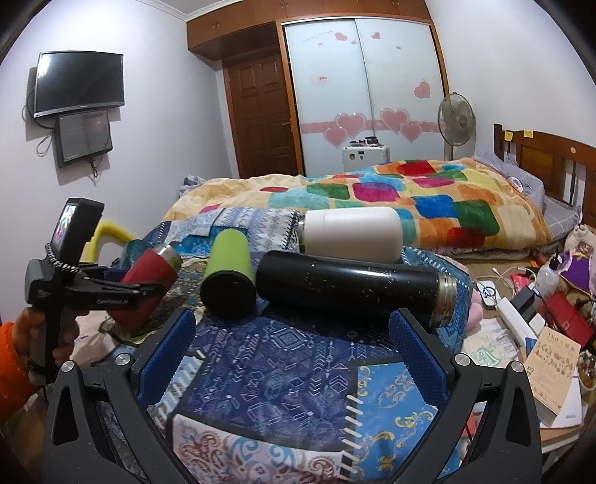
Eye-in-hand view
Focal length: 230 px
please estimate depth for the spot at [243, 58]
Report lengths in feet. Answer: 7.0 ft
The spot at [230, 143] or the spot at [372, 404]: which one is nearer the camera? Answer: the spot at [372, 404]
Could you estimate how far the spot at [226, 110] is from the camera? Report lengths in feet. Answer: 8.2 ft
Please compare the spot at [300, 298] and the spot at [384, 154] and say which is nearer to the camera. Answer: the spot at [300, 298]
Let me know the depth of the spot at [333, 319]. Report lengths in feet. Answer: 0.8 ft
